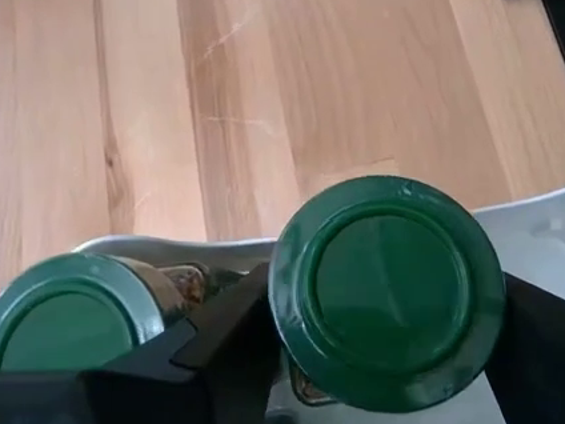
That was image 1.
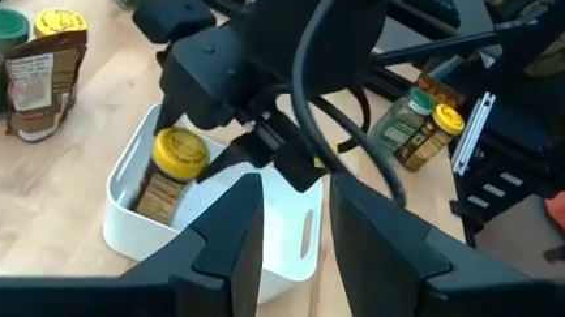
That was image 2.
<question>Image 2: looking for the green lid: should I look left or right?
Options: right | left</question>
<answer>left</answer>
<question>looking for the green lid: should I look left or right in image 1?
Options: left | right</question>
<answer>right</answer>
